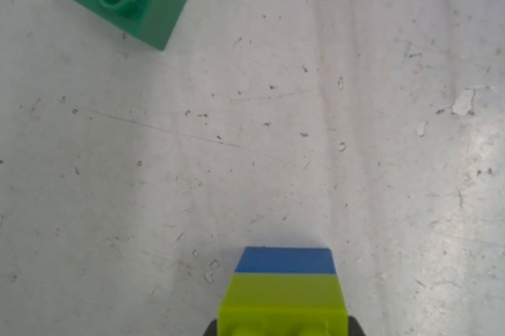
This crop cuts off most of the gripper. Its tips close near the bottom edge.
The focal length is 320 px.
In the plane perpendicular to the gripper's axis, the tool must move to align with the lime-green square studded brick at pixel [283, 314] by 0.001 m right and 0.026 m up.
